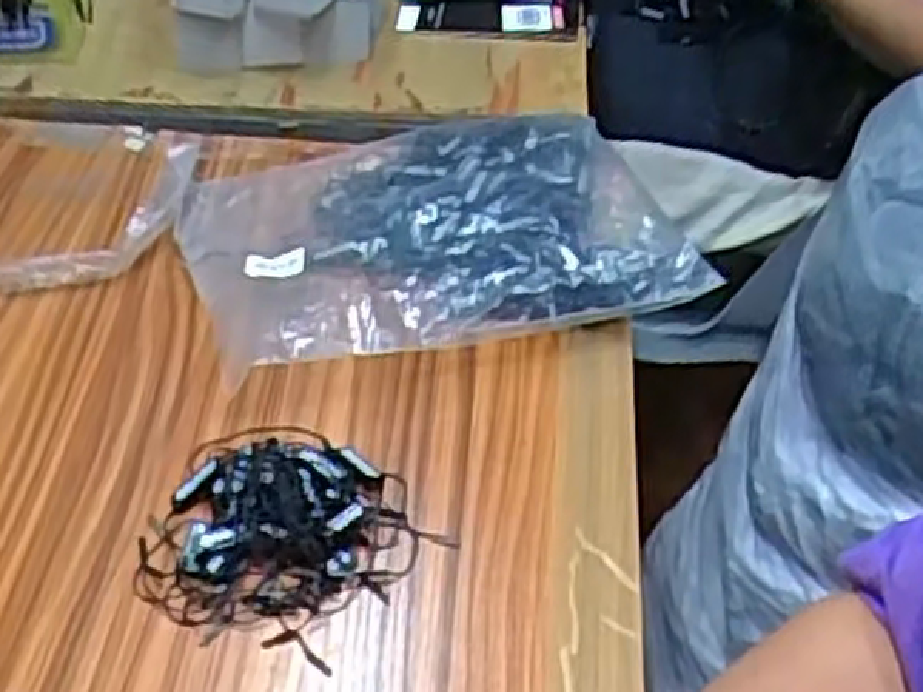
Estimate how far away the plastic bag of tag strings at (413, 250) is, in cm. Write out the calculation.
Endpoints: (188, 275), (648, 195)
Real span: about 24.8 cm
Span in the image = sqrt((648 - 188)^2 + (275 - 195)^2) = 467 px
Focal length: about 1220 px
Depth = focal length * real span / span in the image = 1220 * 24.8 / 467 = 64.8 cm
